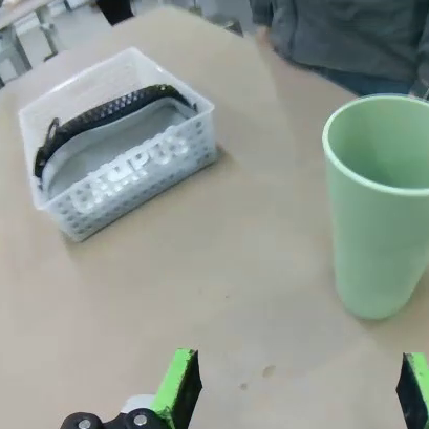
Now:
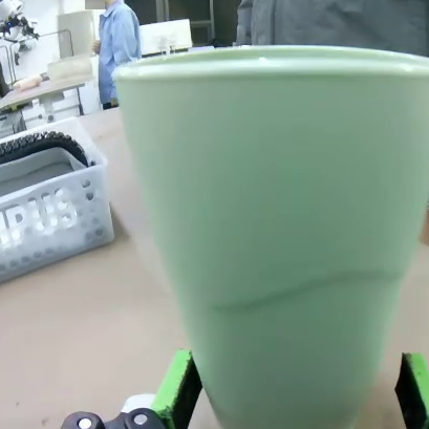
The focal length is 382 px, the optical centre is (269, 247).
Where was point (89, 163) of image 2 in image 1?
[192, 104]
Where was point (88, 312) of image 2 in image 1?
[225, 219]
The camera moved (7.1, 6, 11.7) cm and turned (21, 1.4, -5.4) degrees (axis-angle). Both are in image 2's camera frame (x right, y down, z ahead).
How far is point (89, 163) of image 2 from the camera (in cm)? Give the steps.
Match in image 1: (192, 104)
Lens distortion: too large to triangulate
Depth ≈ 29.3 cm
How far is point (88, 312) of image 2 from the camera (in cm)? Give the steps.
Match in image 1: (225, 219)
Lens distortion: too large to triangulate
Depth ≈ 24.7 cm
